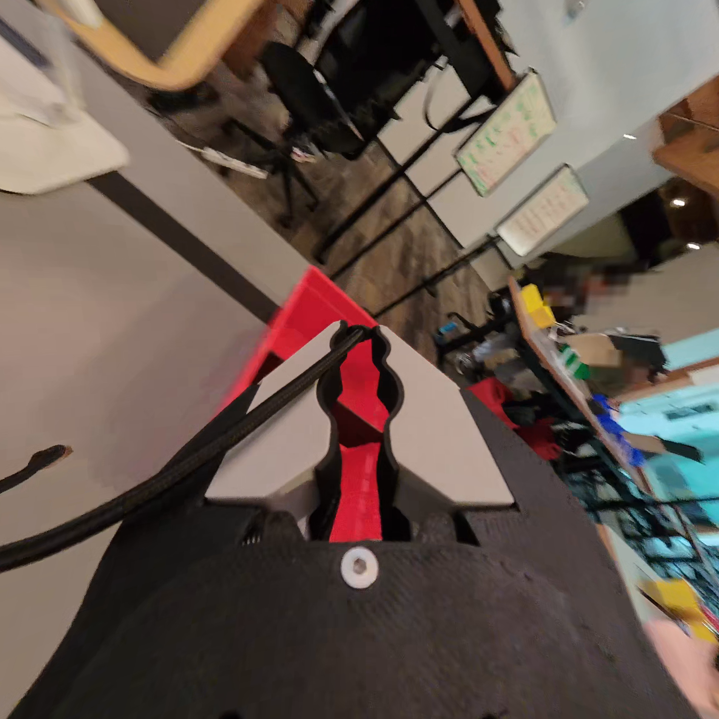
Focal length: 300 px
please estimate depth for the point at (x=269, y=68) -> around 1300 millimetres
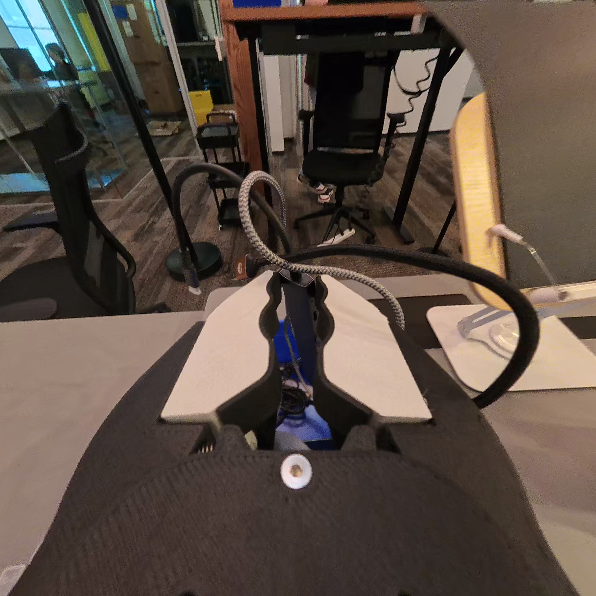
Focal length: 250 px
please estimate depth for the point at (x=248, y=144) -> around 2226 millimetres
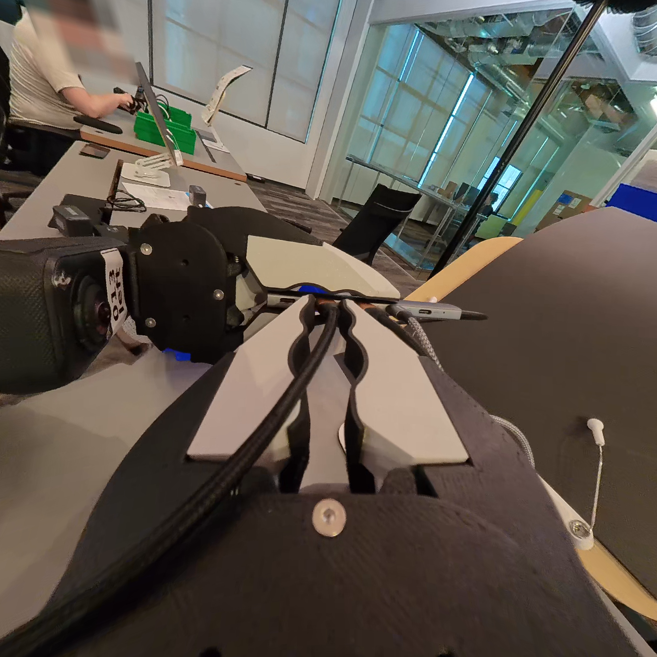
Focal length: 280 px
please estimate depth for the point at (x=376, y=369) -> around 89 millimetres
